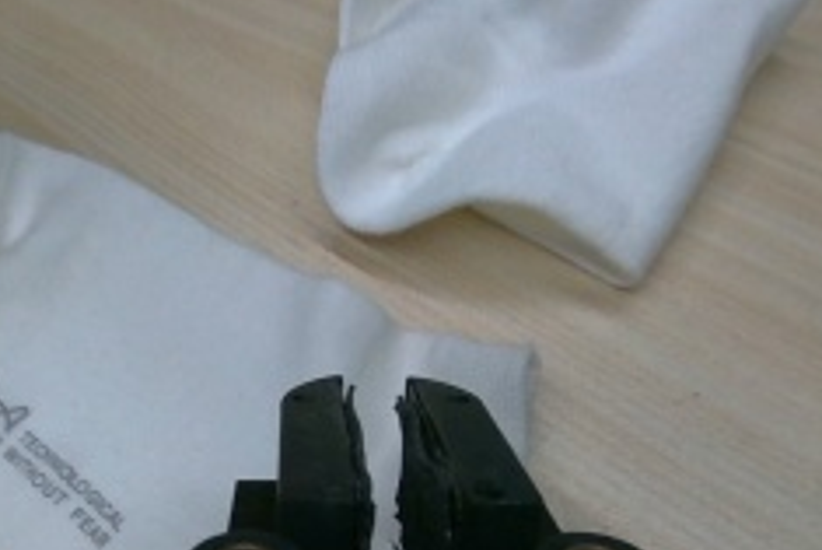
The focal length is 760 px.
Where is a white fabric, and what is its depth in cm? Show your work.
Pixel: (533, 92)
Opposite edges: (323, 129), (725, 129)
Size in pixels = 725 - 323 = 402 px
True size: about 7.9 cm
Distance from the camera = focal length * true size / size in pixels = 760 * 7.9 / 402 = 14.9 cm
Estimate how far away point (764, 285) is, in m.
0.14
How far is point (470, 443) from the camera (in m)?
0.08
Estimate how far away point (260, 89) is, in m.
0.19
